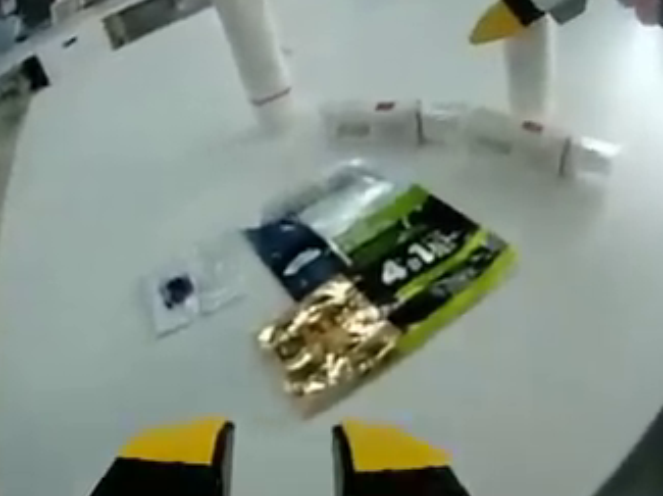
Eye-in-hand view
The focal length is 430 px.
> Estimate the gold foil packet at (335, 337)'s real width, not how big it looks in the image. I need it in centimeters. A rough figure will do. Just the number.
6
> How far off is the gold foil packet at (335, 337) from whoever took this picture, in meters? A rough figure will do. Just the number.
0.22
